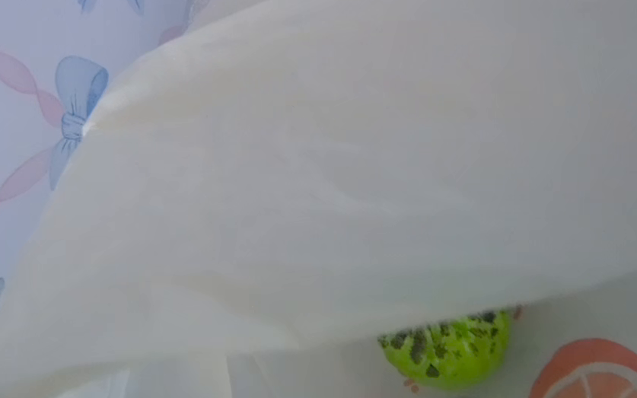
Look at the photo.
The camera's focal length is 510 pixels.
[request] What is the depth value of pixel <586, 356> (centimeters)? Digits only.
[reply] 27.3
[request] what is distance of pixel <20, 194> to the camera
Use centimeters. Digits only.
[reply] 49.6
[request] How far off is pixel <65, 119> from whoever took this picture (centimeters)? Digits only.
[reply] 51.7
